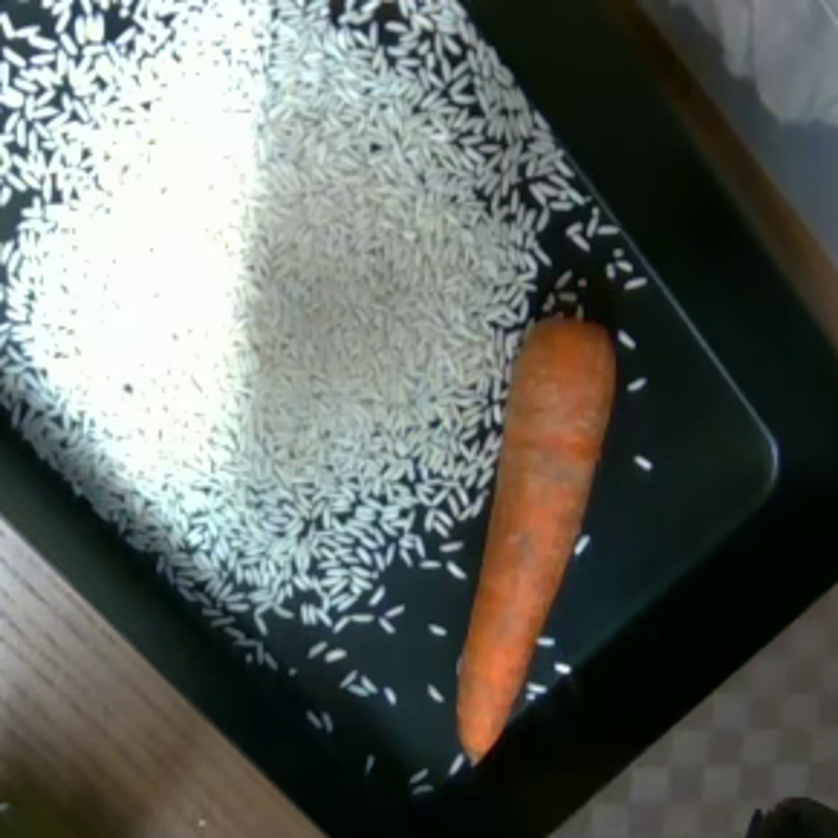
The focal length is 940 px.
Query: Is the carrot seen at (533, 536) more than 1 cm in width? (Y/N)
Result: Y
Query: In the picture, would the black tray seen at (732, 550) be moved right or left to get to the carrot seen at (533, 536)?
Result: left
